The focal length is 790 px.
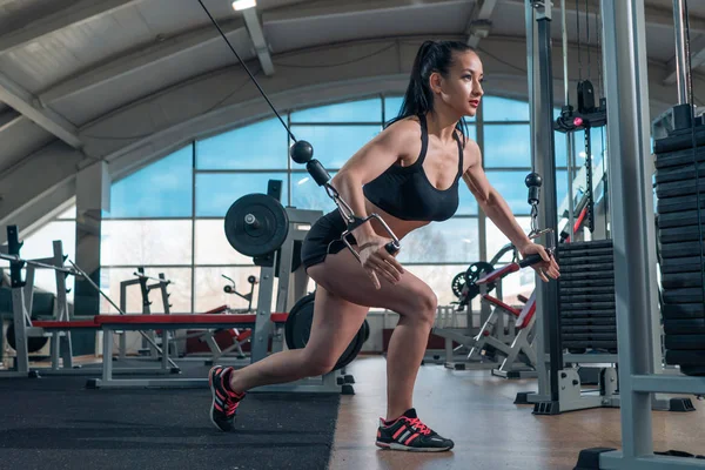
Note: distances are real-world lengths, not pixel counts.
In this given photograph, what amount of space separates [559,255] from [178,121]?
8594 mm

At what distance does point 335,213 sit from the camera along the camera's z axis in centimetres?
193

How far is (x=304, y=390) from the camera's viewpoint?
3.82 meters

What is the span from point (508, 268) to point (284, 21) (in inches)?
241

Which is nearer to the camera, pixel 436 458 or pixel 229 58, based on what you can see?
pixel 436 458

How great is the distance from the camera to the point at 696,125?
1.41m

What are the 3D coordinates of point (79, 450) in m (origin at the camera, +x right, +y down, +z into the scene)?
(-0.68, 0.54, 1.98)

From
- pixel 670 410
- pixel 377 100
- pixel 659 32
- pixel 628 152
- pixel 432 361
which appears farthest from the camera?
pixel 377 100

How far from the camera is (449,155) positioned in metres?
1.95

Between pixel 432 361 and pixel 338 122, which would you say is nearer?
pixel 432 361

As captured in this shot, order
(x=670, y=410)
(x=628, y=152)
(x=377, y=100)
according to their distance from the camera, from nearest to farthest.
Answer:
(x=628, y=152)
(x=670, y=410)
(x=377, y=100)

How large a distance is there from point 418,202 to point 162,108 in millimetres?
9774

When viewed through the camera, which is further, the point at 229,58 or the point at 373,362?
the point at 229,58

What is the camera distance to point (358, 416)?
2.78 m

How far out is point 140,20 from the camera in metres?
8.98

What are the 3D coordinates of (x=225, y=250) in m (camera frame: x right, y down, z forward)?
(-1.79, 0.22, 11.14)

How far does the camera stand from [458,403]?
328 cm

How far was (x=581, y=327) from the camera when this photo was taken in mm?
3111

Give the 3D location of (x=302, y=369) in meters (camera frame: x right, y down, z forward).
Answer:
(-0.13, 0.34, 2.02)

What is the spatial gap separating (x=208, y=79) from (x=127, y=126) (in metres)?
1.31

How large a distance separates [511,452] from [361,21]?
30.1 feet

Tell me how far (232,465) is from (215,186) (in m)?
9.74

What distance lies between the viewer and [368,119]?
37.4ft
